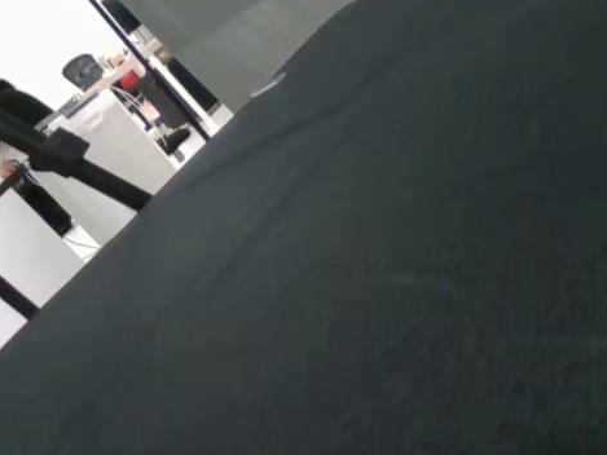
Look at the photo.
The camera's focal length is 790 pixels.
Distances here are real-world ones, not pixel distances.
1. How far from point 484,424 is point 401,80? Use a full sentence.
The segment joining point 401,80 and point 484,424 has a length of 311 mm.
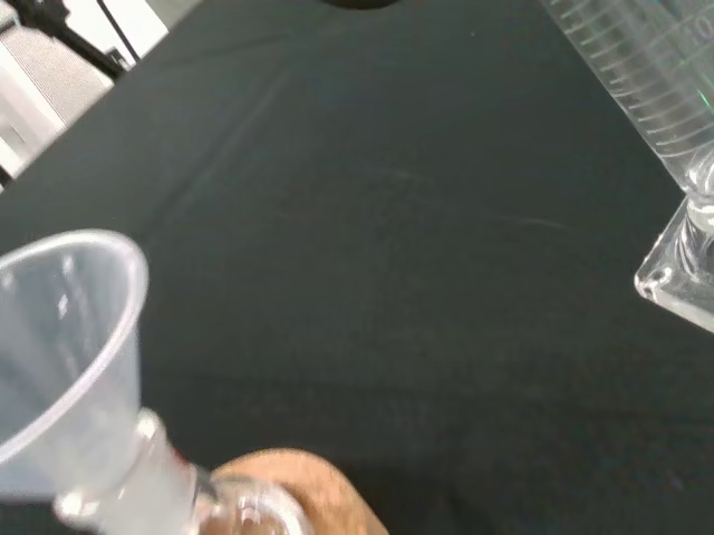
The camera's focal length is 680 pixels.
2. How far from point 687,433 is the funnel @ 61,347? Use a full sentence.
The segment joining the funnel @ 61,347 and point 687,433 has a length of 178 mm.
